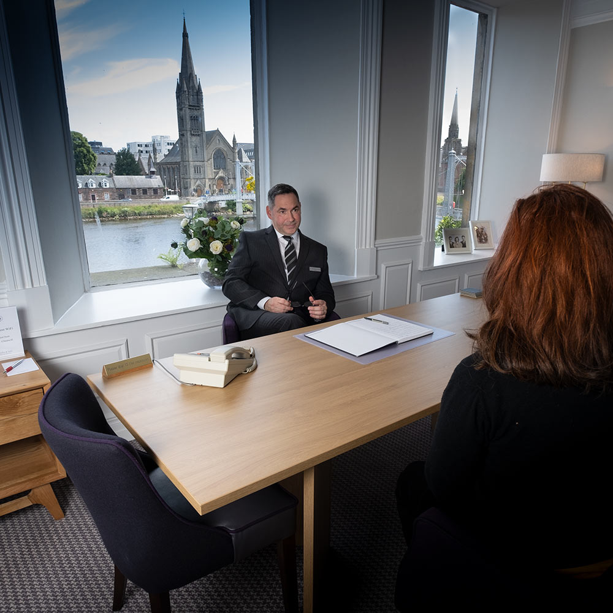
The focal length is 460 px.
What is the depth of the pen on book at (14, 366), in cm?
203.3
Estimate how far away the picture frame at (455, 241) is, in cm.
454.7
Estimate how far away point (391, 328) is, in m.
2.094
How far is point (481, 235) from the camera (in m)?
4.738
